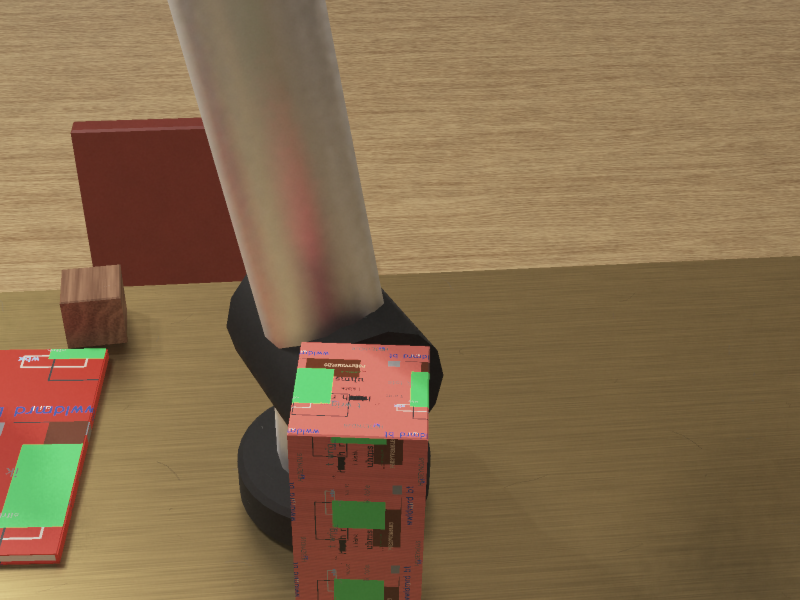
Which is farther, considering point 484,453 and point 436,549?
point 484,453

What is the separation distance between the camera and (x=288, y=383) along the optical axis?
702mm

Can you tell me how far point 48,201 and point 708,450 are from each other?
219.9 cm

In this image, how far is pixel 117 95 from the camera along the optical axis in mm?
3204

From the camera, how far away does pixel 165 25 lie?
357.6cm

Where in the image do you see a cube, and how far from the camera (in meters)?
(93, 306), 0.923 meters

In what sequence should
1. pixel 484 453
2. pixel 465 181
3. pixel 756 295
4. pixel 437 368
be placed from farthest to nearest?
pixel 465 181
pixel 756 295
pixel 484 453
pixel 437 368

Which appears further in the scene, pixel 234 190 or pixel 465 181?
pixel 465 181

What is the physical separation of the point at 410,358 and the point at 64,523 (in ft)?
0.99

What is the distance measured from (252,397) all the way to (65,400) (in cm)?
13.8

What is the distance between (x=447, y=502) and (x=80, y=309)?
32.9 cm

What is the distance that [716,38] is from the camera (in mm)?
3576

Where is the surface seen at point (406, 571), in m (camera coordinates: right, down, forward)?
(0.003, 0.146, 0.635)

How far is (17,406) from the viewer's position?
34.41 inches

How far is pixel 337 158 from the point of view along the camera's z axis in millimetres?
633

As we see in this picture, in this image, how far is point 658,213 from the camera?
2776mm

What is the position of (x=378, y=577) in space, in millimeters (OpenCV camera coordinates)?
(-12, 150, 639)

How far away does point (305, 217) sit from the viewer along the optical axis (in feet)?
2.10
